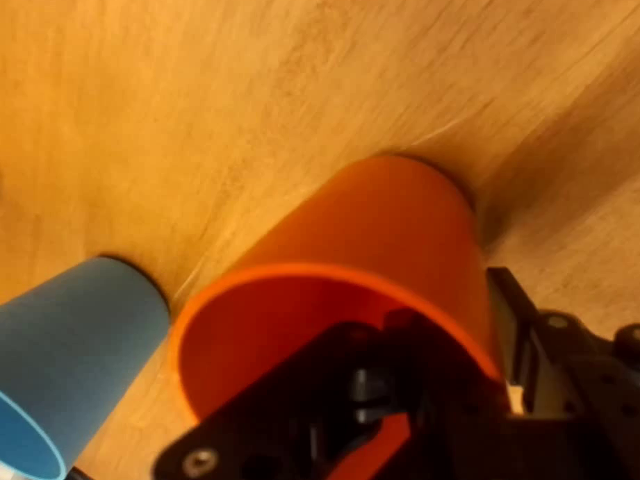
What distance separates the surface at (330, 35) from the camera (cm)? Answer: around 15.5 centimeters
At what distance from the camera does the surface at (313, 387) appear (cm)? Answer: around 10.1 centimeters
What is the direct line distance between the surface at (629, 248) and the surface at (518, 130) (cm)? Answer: around 5.1 centimeters
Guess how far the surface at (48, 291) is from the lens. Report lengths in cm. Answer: around 23.9 centimeters
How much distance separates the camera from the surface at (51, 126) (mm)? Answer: around 233 millimeters
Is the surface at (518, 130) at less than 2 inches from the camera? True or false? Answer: false
